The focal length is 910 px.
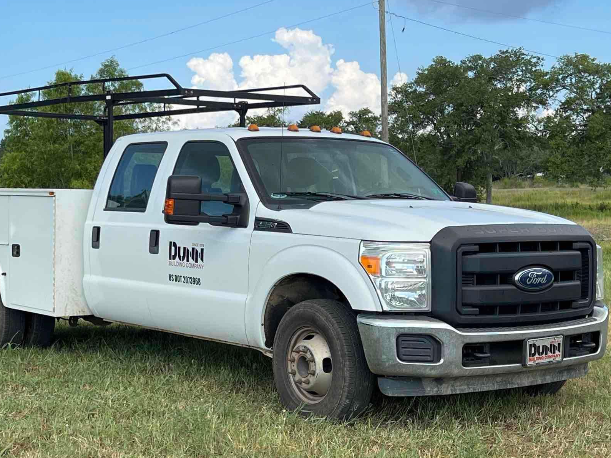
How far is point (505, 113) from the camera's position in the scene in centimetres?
6684

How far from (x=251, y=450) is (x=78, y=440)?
1.04m

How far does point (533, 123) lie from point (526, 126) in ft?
2.98

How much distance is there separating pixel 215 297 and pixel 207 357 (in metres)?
1.53

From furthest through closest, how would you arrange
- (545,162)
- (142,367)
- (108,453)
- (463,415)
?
(545,162) > (142,367) > (463,415) > (108,453)

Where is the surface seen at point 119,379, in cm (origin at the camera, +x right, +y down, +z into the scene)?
(-144, 117, 701)

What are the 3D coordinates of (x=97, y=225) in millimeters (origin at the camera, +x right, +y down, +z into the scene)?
(-1749, -26, 7645)

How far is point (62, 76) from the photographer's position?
60410mm

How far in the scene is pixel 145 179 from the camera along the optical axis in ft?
24.3

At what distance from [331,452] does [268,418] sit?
0.81m

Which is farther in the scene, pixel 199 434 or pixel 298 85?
pixel 298 85

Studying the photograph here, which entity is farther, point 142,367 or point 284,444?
point 142,367

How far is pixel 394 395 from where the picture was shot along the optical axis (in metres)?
5.58

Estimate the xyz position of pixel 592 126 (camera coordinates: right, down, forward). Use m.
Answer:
(19.65, -7.01, 63.22)

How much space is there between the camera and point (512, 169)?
77023mm

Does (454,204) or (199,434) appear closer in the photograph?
(199,434)

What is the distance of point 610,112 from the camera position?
65274 mm

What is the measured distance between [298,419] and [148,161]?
2.77 m

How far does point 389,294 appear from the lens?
17.9 feet

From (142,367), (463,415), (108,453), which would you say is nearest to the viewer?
(108,453)

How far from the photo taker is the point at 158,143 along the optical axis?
742 cm

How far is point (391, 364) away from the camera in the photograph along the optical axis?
5.42 meters

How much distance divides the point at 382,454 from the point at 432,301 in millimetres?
988
